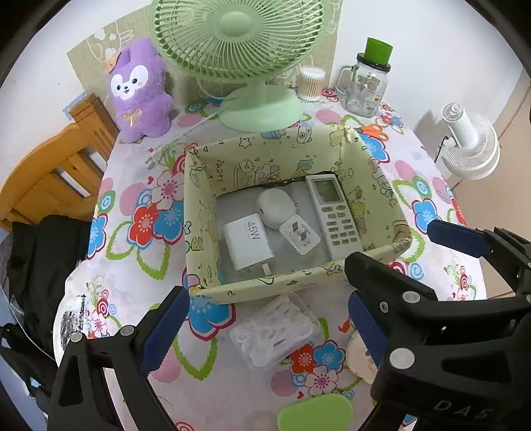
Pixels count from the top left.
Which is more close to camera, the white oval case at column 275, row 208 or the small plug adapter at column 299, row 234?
The small plug adapter

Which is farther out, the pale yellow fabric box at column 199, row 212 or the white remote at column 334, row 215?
The white remote

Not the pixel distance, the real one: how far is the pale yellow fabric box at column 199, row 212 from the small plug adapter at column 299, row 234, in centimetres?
10.1 centimetres

